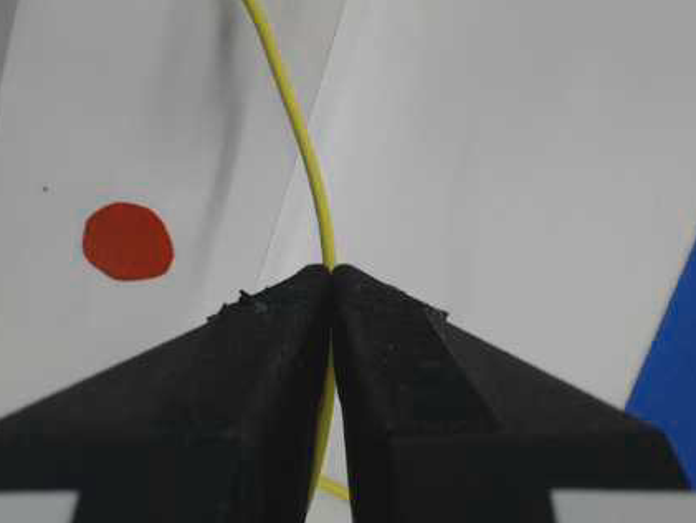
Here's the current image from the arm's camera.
Operator: depth of point (680, 176)
Robot: Around 8.5 inches.
Operator: How far away does point (296, 22) sit from the point where this was shot?
Robot: Around 7.2 inches.
Operator: I want to know how far point (559, 171) is from the camera.
Robot: Around 8.5 inches.
Operator: How far is point (156, 302) from point (635, 57)?
Robot: Around 4.2 inches.
Operator: Camera distance of point (523, 194)?
Robot: Around 8.5 inches.
Operator: What is the distance between point (303, 78) and point (680, 176), measured point to point?
Robot: Around 3.3 inches.
